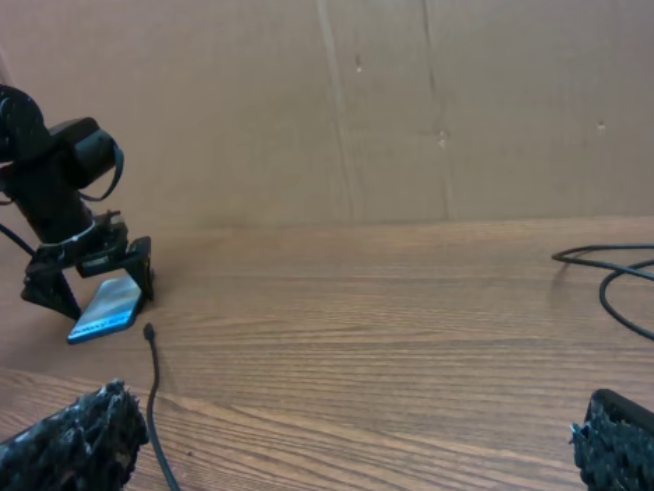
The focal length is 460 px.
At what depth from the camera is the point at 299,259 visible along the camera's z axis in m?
0.631

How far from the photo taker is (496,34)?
1.686 ft

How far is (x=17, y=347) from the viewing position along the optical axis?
1.935 feet

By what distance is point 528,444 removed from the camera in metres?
0.286

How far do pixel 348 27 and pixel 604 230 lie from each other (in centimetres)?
40.8

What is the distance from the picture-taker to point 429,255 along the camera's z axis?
1.821ft

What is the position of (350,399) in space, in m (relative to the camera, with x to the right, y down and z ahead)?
(0.019, 0.123, 0.364)

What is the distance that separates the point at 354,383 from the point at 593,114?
0.412m

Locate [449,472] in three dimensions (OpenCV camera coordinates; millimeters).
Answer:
(78, 145, 284)

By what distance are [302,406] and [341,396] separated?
0.107 ft

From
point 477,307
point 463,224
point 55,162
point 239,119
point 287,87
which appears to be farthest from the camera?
point 239,119

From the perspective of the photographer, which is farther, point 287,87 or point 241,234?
point 241,234

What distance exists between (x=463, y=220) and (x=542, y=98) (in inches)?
7.38

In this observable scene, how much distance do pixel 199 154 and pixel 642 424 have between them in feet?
2.613

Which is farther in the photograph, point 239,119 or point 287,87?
point 239,119

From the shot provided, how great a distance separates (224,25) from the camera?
0.671m

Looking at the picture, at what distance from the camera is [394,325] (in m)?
0.441

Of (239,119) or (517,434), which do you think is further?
(239,119)

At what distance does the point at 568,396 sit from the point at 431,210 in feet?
1.218

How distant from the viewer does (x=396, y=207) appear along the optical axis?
0.668 meters

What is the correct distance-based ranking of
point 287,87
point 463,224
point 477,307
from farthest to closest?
point 287,87, point 463,224, point 477,307

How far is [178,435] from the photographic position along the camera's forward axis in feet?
1.235

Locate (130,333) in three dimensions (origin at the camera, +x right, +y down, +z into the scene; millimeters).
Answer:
(-229, 103, 551)
